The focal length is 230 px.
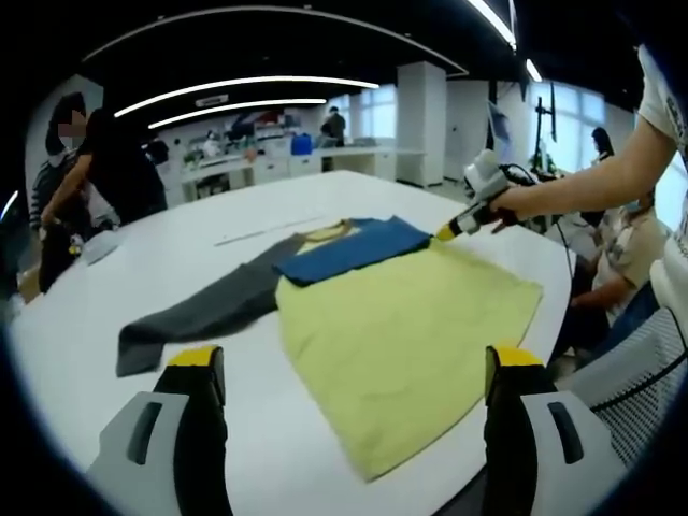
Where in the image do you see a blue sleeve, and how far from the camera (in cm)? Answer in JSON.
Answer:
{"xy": [355, 245], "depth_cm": 42.7}

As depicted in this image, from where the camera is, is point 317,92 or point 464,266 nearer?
point 464,266

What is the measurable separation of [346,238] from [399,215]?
0.22 m

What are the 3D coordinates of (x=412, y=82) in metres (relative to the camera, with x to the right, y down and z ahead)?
(1.133, -3.290, 3.376)

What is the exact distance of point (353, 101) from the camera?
193.20 inches

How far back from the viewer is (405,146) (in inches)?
159.17

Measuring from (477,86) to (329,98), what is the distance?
372.2 centimetres

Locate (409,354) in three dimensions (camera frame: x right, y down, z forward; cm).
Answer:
(6.2, 11.2, 23.0)

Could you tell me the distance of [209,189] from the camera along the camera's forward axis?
146.17 inches

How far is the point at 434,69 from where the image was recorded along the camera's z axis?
3.16 metres

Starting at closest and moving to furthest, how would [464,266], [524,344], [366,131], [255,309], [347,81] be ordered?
[524,344]
[255,309]
[464,266]
[347,81]
[366,131]

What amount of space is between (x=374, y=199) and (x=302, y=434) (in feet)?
2.23

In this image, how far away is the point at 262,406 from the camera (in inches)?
6.83

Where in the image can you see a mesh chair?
(634,376)

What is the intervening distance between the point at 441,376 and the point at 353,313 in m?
0.14

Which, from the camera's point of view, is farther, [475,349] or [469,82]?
[469,82]

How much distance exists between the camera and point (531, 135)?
274.2 cm

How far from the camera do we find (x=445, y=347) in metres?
0.23

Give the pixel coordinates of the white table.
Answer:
(75, 323)

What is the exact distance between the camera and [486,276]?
349 mm

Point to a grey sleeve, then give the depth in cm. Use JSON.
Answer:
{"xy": [199, 317], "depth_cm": 26.0}
